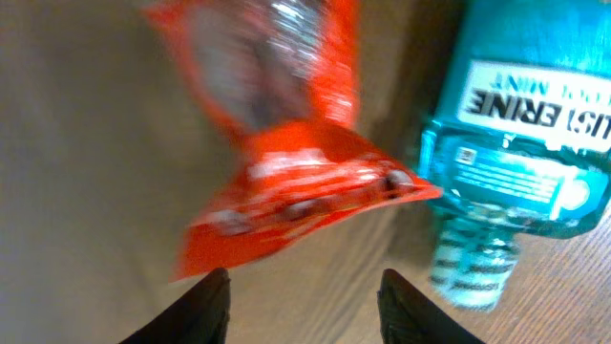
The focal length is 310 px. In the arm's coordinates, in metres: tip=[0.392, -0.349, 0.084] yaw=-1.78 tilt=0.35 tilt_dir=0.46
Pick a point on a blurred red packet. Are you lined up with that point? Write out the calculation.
Blurred red packet: pixel (287, 182)
Where the gripper would land: (336, 208)
Error right in the picture: about -0.013 m
Error up in the picture: about 0.025 m
Picture right, in the arm's axes = (cos(yaw), sin(yaw)) = (cos(-1.78), sin(-1.78)) = (-0.208, -0.978)
Picture up, in the arm's axes = (-sin(yaw), cos(yaw)) = (0.978, -0.208)
Move = error right * picture right + error up * picture up = -0.013 * (-0.208, -0.978) + 0.025 * (0.978, -0.208) = (0.027, 0.008) m
Target = tip + move = (0.392, -0.349) + (0.027, 0.008) = (0.419, -0.341) m
Distance to move = sqrt(0.027^2 + 0.008^2) = 0.028 m
Lined up (within 0.02 m)? 0.028 >= 0.02, so no
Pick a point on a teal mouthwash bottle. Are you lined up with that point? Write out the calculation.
Teal mouthwash bottle: pixel (516, 143)
Where the gripper would land: (336, 208)
Error right in the picture: about 0.074 m
Error up in the picture: about 0.041 m
Picture right, in the arm's axes = (cos(yaw), sin(yaw)) = (cos(-1.78), sin(-1.78)) = (-0.208, -0.978)
Picture up, in the arm's axes = (-sin(yaw), cos(yaw)) = (0.978, -0.208)
Move = error right * picture right + error up * picture up = 0.074 * (-0.208, -0.978) + 0.041 * (0.978, -0.208) = (0.025, -0.081) m
Target = tip + move = (0.392, -0.349) + (0.025, -0.081) = (0.417, -0.430) m
Distance to move = sqrt(0.025^2 + (-0.081)^2) = 0.085 m
Lined up (within 0.02 m)? 0.085 >= 0.02, so no
